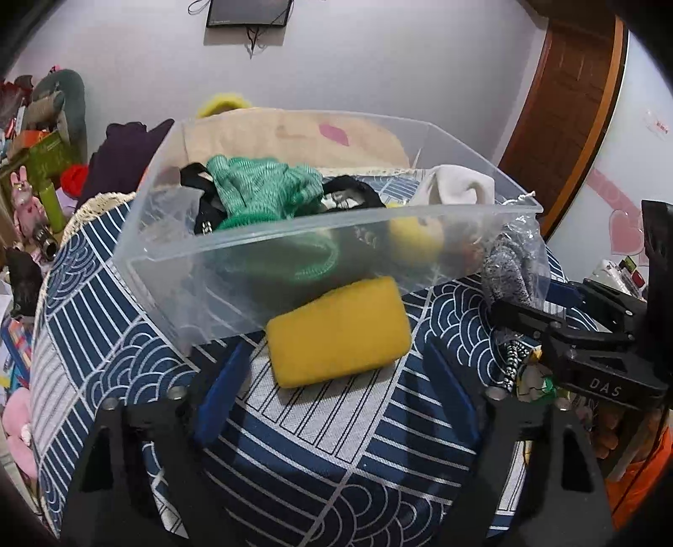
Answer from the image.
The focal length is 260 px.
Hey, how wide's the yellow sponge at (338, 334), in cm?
~3.7 cm.
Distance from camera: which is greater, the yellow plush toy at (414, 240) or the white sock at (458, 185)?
The white sock.
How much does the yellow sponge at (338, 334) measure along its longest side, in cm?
~6.4 cm.
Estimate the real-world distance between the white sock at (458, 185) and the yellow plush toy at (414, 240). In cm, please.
~9.0 cm.
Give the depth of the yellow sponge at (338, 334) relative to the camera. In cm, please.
~10.7 cm.
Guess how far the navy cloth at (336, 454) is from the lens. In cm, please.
~10.0 cm.
